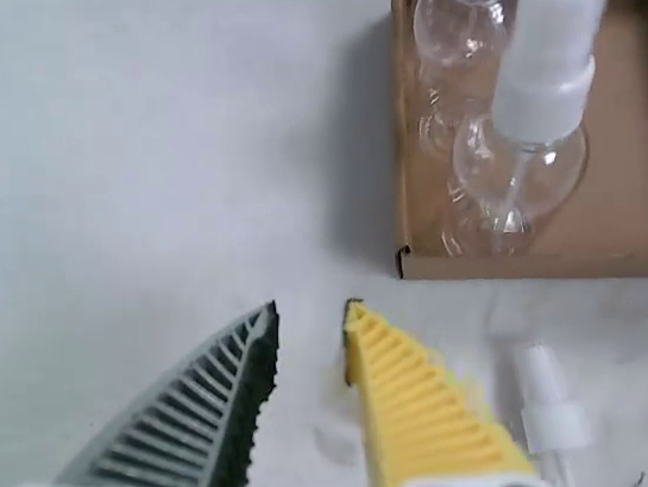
Prompt: Say the depth of the point at [392, 354]. (in mm)
Response: 115 millimetres.

Prompt: is the point at [23, 303] further away than 500 millimetres from cam
Response: No.

Prompt: Distance, the point at [304, 116] to the point at [23, 303] (mm)?
Response: 174 millimetres.

Prompt: Determine the distance from the point at [275, 154] to the point at [392, 354]. (in mm)
Response: 182 millimetres.

Prompt: How far is the point at [551, 282] located from the point at [376, 181] (mm)?
Response: 92 millimetres.

Prompt: i need the depth for the point at [551, 282]
(in mm)
Response: 239 millimetres.

Prompt: Please report the distance between the lens and the point at [251, 191]. (in mm)
Response: 274 millimetres.

Prompt: What's the camera's distance to the point at [304, 116] (mm)?
Response: 283 millimetres.

